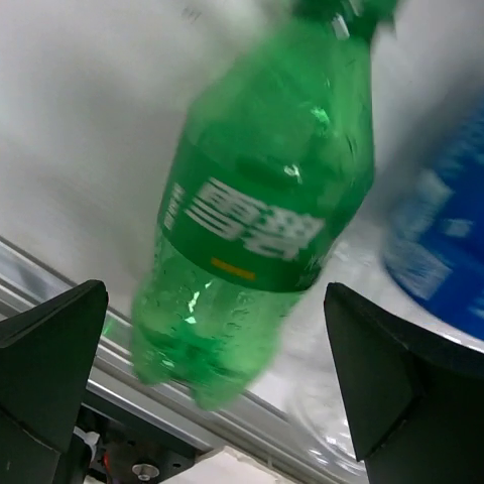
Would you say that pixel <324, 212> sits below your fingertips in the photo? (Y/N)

N.

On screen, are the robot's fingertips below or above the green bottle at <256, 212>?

Below.

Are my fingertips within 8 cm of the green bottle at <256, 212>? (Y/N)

Y.

